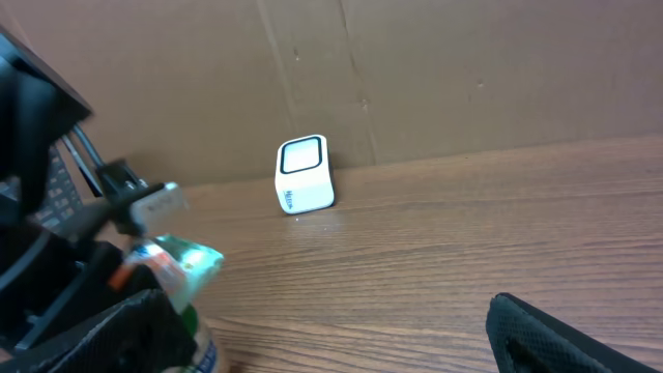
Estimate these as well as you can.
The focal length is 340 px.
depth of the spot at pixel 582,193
I'd say 41.2 cm.
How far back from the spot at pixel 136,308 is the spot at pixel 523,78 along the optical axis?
I'd say 43.2 cm.
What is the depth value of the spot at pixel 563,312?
That's 27.8 cm.
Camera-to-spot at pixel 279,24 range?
Approximately 58.6 cm.
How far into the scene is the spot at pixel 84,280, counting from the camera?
18.8 cm.
